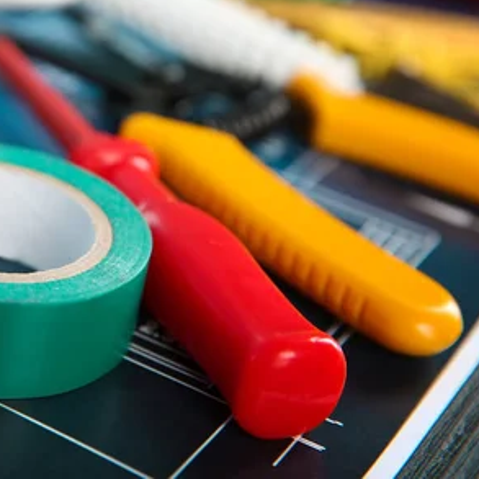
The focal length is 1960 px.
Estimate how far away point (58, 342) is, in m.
0.33
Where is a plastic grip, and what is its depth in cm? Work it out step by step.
Pixel: (301, 239)
Opposite edges: (131, 118), (448, 344)
Size in the image = √((448 - 131)² + (344 - 118)²) = 389 px
True size ≈ 7.3 cm
Depth = focal length × true size / size in the image = 1960 × 7.3 / 389 = 36.8 cm
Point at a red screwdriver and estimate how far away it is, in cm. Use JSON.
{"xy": [201, 277], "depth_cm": 34.3}
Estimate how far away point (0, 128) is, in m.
0.43
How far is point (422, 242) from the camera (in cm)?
40.8
